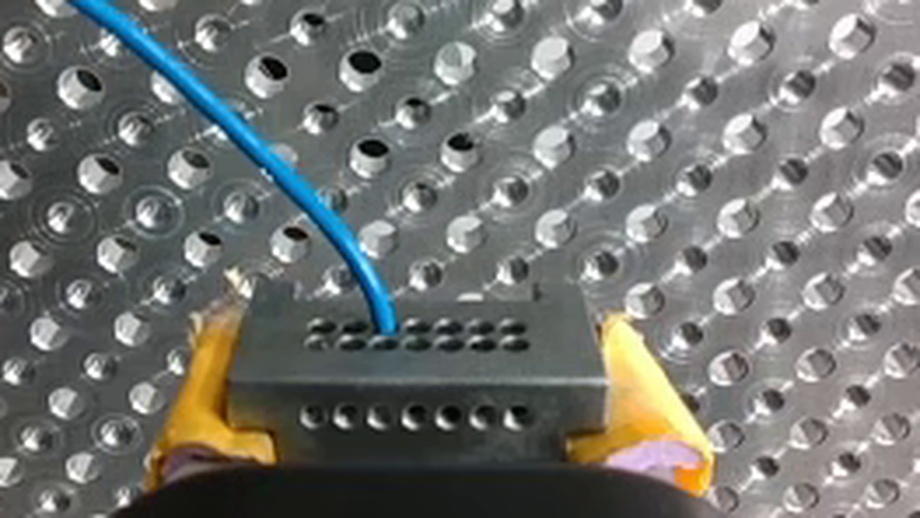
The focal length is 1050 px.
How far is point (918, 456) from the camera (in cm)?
26.3
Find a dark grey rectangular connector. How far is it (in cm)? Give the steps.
Location: (480, 386)
Opposite edges: (232, 376), (603, 376)
Size in the image = 603 - 232 = 371 px
True size ≈ 4.0 cm
Depth = focal length · true size / size in the image = 1050 · 4.0 / 371 = 11.3 cm
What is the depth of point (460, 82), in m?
0.222
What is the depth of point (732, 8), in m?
0.214
